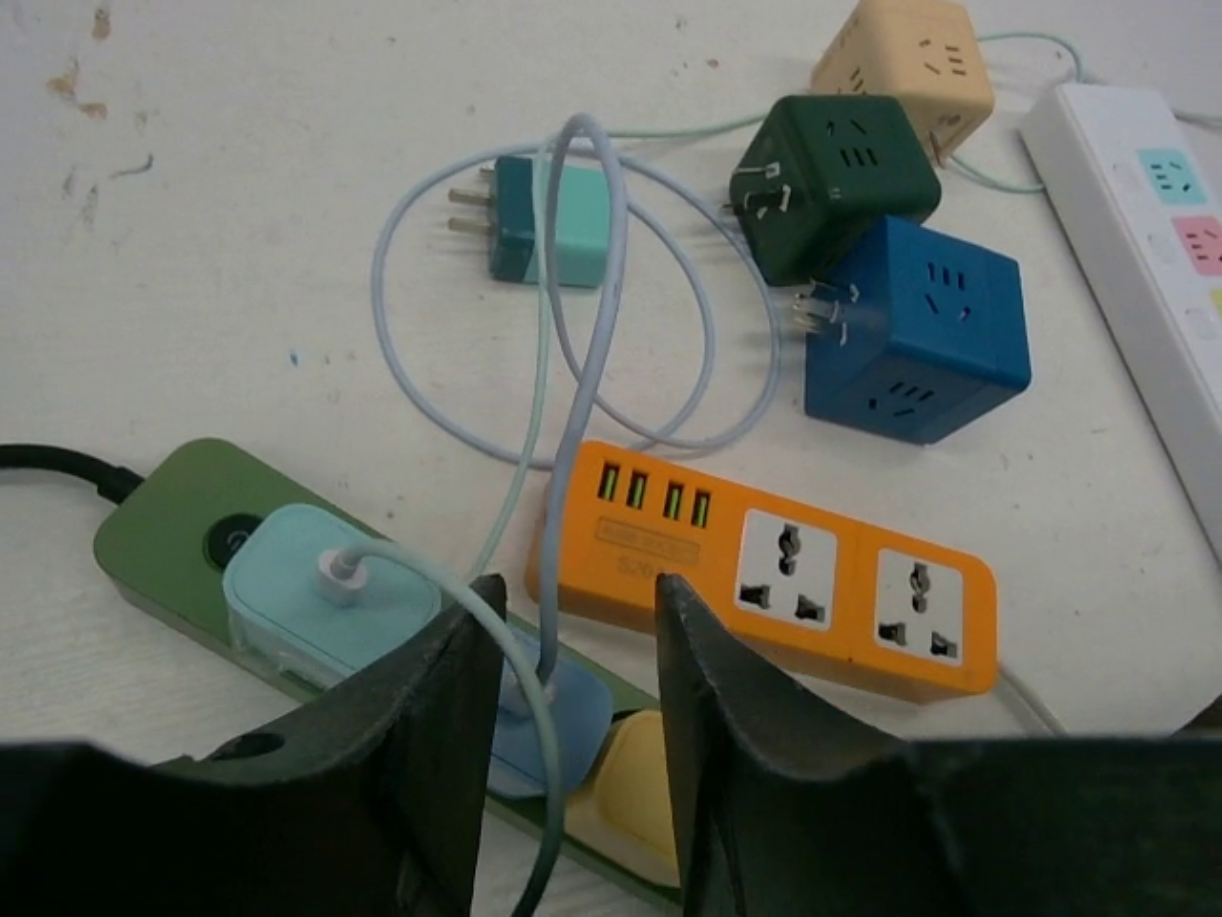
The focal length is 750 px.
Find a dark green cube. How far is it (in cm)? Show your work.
Location: (833, 163)
Endpoints: (739, 219), (913, 132)
Size in pixels = sqrt((913 - 739)**2 + (219 - 132)**2) = 195 px
Real size ~ 7.5 cm
Distance from the camera = focal length * real size / size in pixels = 750 * 7.5 / 195 = 28.8 cm
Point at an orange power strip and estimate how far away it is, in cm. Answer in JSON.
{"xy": [846, 600], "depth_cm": 24.0}
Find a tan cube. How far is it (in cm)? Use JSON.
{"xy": [905, 48], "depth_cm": 31.2}
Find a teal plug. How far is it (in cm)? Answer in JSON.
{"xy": [583, 220], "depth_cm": 27.1}
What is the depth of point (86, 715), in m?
0.197
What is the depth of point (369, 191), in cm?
28.0
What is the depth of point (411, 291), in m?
0.270
